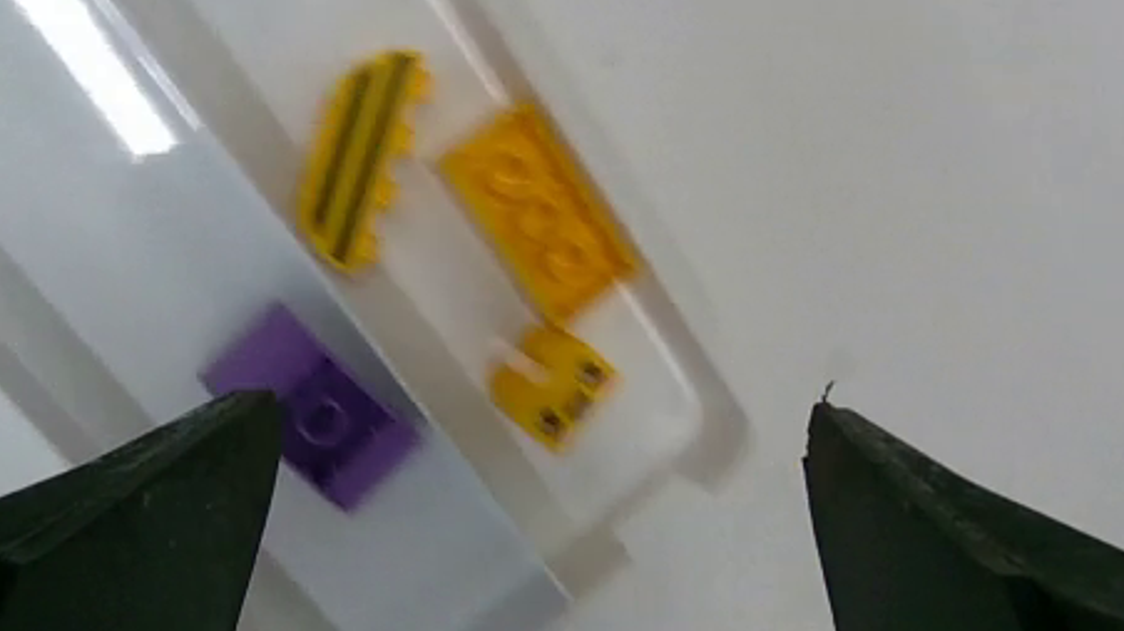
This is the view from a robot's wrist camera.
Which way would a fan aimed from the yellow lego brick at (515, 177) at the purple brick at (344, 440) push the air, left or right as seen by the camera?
Left
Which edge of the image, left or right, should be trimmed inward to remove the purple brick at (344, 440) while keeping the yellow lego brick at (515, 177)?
Left
